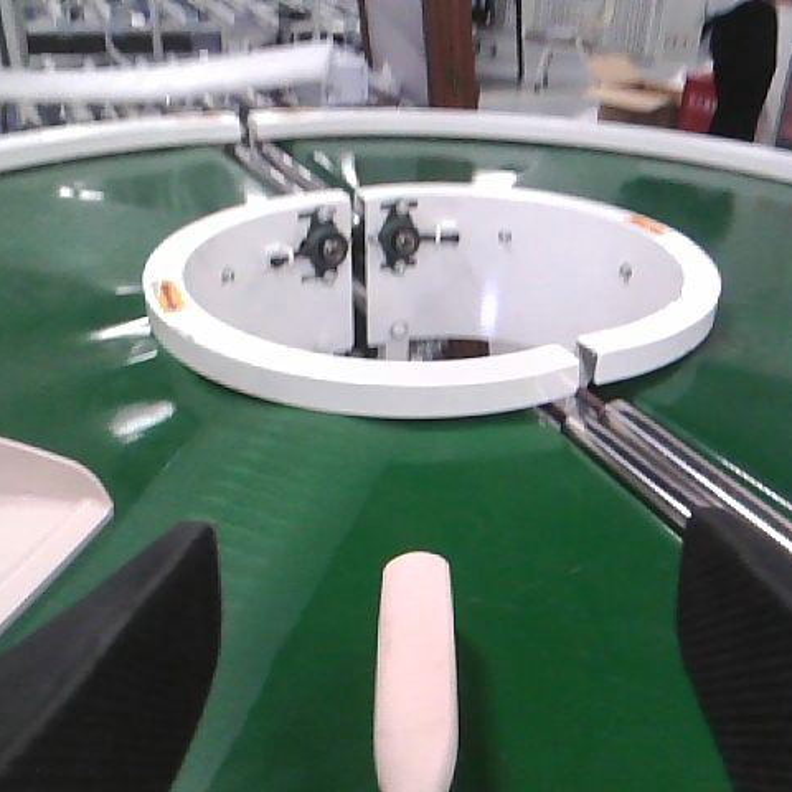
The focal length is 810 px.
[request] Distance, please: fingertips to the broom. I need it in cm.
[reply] 28.9
